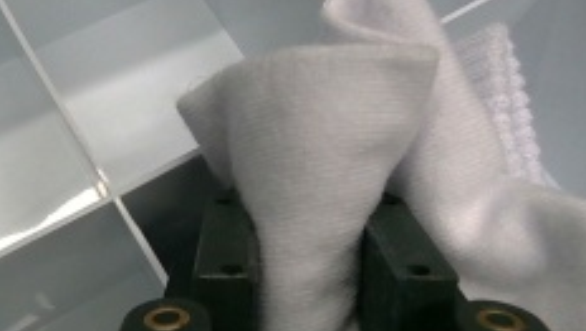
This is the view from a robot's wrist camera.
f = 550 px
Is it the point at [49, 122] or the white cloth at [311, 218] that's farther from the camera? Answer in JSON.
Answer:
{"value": "point at [49, 122]"}
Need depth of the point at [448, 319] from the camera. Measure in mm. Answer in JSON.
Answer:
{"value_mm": 81}
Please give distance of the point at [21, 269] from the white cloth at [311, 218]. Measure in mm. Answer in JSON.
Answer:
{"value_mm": 108}
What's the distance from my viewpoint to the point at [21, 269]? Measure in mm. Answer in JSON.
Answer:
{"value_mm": 158}
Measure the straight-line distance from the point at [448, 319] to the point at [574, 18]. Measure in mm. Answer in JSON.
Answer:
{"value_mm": 207}
